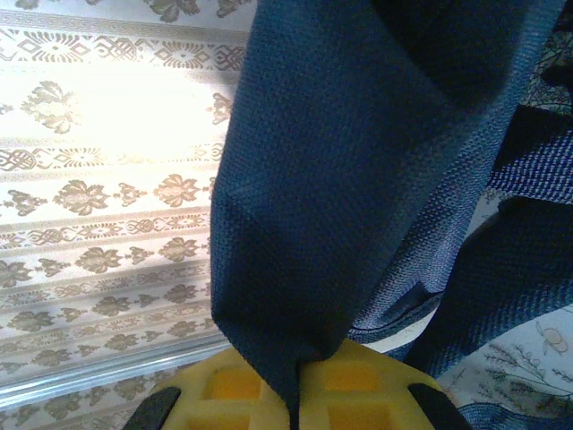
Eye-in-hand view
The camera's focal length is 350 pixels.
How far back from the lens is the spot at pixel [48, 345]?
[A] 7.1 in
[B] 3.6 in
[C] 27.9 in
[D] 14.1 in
C
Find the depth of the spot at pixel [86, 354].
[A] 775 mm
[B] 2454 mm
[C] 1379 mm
A
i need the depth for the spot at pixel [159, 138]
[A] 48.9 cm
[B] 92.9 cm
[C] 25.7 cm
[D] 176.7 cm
A
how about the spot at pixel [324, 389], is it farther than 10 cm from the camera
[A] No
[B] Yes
A
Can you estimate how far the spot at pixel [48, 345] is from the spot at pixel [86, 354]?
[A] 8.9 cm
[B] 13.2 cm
A
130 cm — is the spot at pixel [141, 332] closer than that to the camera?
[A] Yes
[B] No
A
